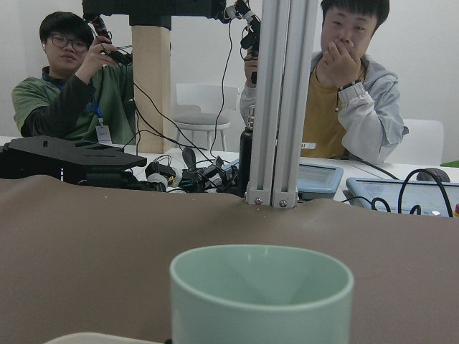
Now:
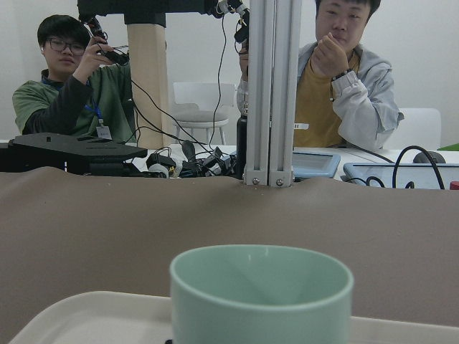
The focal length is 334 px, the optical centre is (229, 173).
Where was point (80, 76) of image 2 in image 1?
[83, 75]
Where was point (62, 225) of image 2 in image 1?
[53, 244]
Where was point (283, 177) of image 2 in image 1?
[287, 198]
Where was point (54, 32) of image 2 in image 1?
[56, 28]
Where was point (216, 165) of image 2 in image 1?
[217, 175]
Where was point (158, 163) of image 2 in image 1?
[158, 173]
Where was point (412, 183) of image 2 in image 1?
[418, 206]
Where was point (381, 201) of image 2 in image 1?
[388, 229]
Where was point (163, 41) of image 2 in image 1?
[167, 44]
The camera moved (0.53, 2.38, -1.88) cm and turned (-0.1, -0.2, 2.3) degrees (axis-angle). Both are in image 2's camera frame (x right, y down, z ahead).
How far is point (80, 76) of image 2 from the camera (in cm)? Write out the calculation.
Match in image 1: (83, 75)
Lens distortion: small
Without the rotation = (83, 75) rotated by (0.1, 0.2, -2.3) degrees = (80, 80)
Shift in y = 80 - 76 = 4 px, too small to triangulate
Depth ≈ 113.2 cm
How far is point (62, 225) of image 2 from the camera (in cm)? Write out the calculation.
Match in image 1: (53, 244)
Lens distortion: small
Without the rotation = (53, 244) rotated by (0.1, 0.2, -2.3) degrees = (58, 250)
Shift in y = 250 - 225 = 25 px
Pixels from centre = 250 - 173 = 77 px
Depth = (focal length * move down - pixels from centre * move ahead) / shift = (334 * 2.38 - 77 * (-1.88)) / 25 = (794.92 - (-144.76)) / 25 = 939.68 / 25 = 37.6 cm
